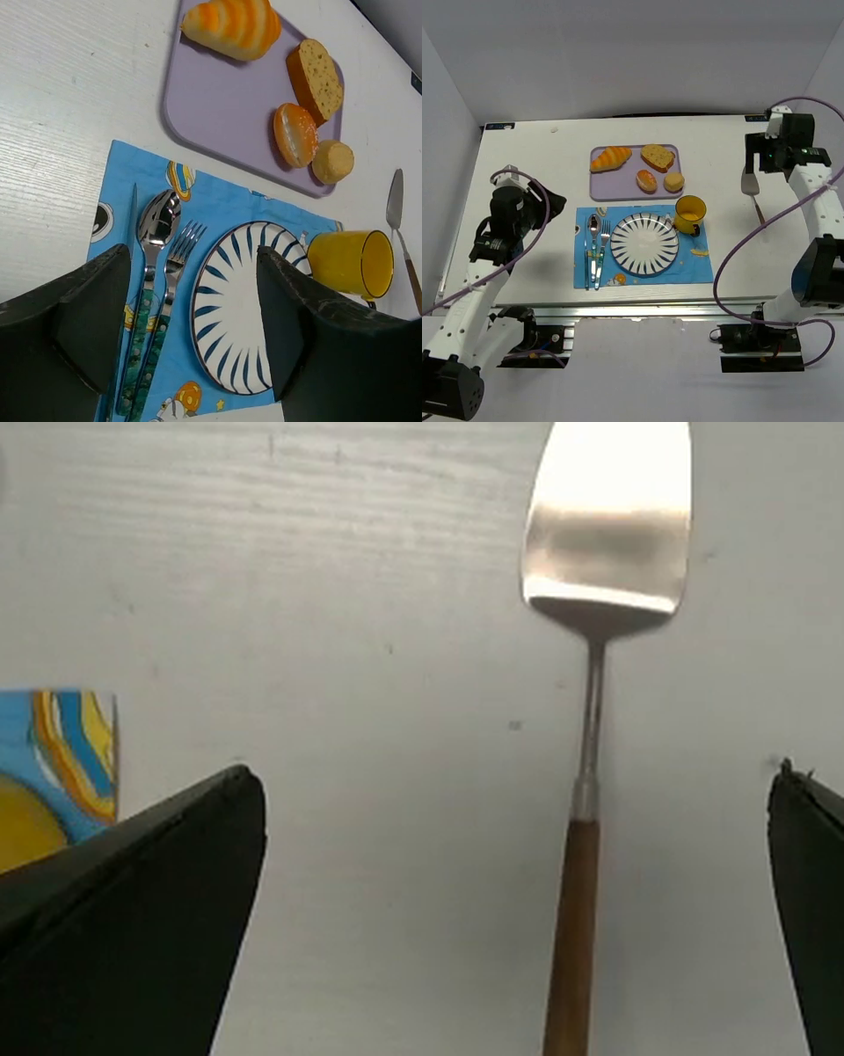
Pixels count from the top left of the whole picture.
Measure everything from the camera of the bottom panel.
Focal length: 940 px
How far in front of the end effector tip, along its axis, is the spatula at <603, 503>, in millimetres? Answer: 181 mm or so.
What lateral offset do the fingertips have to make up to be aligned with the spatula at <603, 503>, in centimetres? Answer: Roughly 2.2 cm right for the spatula at <603, 503>.
